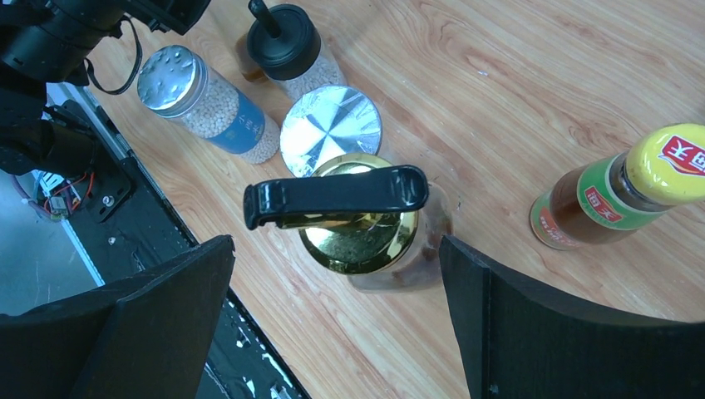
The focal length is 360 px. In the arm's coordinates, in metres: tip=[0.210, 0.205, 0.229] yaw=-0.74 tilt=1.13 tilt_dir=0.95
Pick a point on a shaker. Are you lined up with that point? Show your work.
Shaker: pixel (184, 91)
Going straight down, the gripper lands at: (399, 269)
Offset right in the image ≈ -0.141 m
Offset up in the image ≈ 0.128 m
Image right, in the arm's axes = (cos(yaw), sin(yaw)) = (cos(-0.74), sin(-0.74)) = (0.738, -0.674)
Image up, in the arm's axes = (-sin(yaw), cos(yaw)) = (0.674, 0.738)
Move = offset right × image right + offset up × image up = -0.141 × (0.738, -0.674) + 0.128 × (0.674, 0.738) = (-0.018, 0.189) m
Target = tip + move = (0.210, 0.205) + (-0.018, 0.189) = (0.192, 0.394) m
Distance to move = √((-0.018)² + 0.189²) = 0.190 m
Lined up (within 0.02 m)? 0.190 ≥ 0.02, so no
